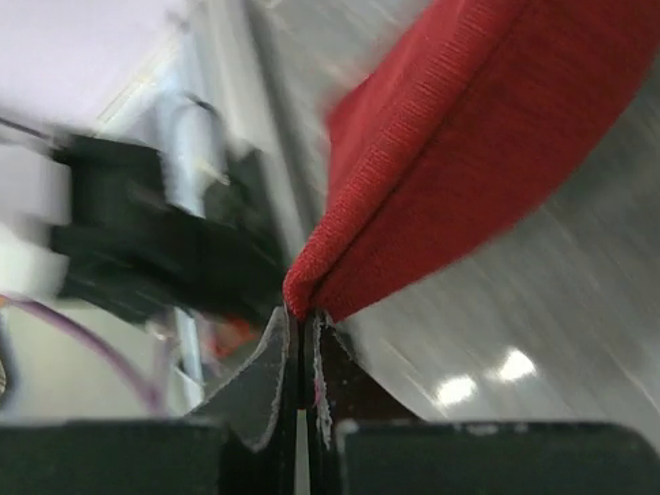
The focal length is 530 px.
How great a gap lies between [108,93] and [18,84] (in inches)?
3.51

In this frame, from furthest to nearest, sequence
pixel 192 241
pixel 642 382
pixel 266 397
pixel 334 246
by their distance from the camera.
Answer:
1. pixel 192 241
2. pixel 642 382
3. pixel 334 246
4. pixel 266 397

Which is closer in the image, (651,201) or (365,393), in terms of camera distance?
(365,393)

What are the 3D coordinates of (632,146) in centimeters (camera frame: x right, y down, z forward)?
(13.3, -4.5, 23.7)

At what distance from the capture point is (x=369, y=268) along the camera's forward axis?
135 millimetres

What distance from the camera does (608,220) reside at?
9.30 inches

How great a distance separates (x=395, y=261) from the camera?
13.9 cm

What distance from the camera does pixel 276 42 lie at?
1.391 feet

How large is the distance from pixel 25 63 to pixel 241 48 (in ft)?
0.803

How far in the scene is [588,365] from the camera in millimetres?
228

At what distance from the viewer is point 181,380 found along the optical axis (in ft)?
1.303

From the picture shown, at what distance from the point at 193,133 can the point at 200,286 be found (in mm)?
212

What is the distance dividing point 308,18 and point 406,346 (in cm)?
26.3

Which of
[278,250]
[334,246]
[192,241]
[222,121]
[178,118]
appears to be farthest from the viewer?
[178,118]

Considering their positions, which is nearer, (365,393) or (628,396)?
(365,393)

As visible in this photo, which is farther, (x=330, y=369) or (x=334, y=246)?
(x=334, y=246)

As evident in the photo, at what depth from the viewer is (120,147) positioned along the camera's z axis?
10.59 inches

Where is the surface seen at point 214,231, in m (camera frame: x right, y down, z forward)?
(-0.069, -0.009, 0.317)

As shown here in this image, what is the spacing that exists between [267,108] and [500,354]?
0.257m

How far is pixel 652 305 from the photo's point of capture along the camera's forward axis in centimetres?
21.9

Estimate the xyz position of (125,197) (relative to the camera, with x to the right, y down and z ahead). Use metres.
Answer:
(-0.100, -0.024, 0.256)

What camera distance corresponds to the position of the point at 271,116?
40.5cm
